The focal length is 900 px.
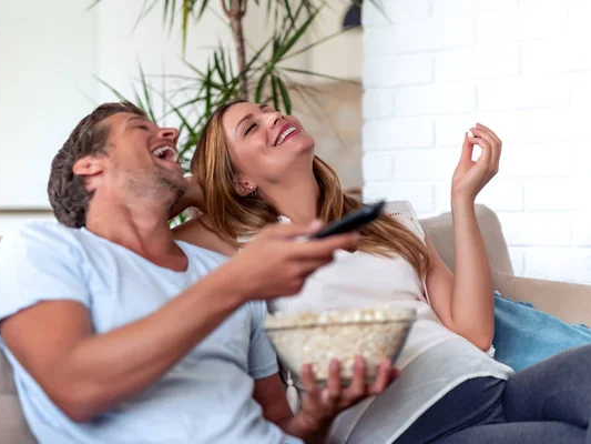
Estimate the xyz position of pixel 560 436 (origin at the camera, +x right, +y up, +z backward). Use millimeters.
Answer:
(405, -328, -1381)

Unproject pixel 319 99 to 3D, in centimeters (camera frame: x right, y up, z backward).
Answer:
(14, 68, -502)

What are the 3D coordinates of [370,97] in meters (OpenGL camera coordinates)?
(0.26, 0.43, -3.13)

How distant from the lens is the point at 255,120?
6.33ft

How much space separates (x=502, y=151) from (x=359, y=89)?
216 centimetres

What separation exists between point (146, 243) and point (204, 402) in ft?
1.04

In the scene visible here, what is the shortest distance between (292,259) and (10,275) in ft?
1.39

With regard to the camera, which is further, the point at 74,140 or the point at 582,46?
the point at 582,46

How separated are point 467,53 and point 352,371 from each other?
2.06 m

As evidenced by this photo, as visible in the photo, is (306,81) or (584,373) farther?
(306,81)

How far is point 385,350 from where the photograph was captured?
1.12 metres

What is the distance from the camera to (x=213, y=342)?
4.41 feet

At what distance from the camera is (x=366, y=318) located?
108 cm

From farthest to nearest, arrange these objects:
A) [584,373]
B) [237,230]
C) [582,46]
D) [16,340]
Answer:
[582,46] → [237,230] → [584,373] → [16,340]

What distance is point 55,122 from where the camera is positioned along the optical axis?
4.57 metres

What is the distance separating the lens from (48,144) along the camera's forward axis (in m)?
4.57

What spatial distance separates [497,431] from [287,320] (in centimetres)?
53

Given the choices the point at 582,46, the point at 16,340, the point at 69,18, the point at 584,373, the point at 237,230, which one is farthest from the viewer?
the point at 69,18

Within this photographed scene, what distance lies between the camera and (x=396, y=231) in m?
1.91

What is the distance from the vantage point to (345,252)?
1.77 m

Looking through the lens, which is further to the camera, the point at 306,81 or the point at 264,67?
the point at 306,81

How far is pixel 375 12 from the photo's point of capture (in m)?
3.12

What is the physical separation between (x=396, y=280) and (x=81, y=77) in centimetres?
315
